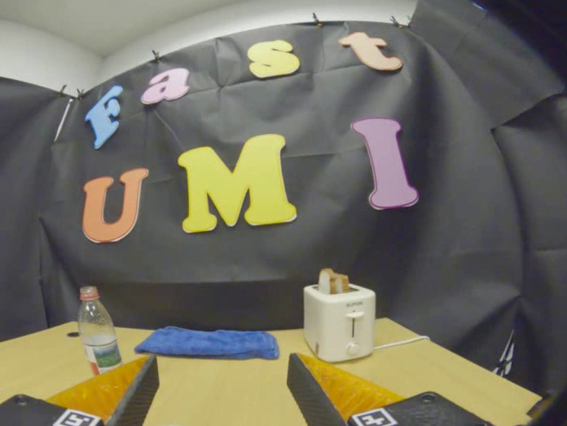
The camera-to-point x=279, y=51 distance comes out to 919 mm.
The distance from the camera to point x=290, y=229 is 743 mm.
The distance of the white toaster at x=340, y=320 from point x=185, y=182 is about 676 mm.
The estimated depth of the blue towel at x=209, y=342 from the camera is 559 mm.
